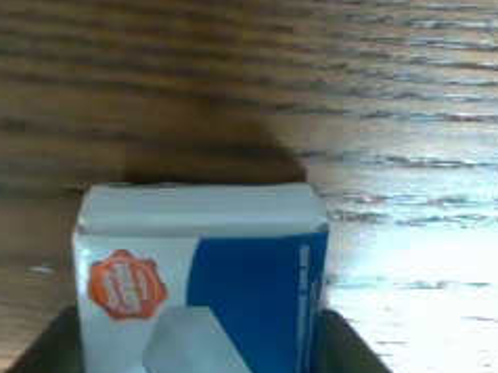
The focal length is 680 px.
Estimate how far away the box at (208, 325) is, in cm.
7.8
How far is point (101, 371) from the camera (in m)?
0.079
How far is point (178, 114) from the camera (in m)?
0.091
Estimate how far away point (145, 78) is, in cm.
8.9
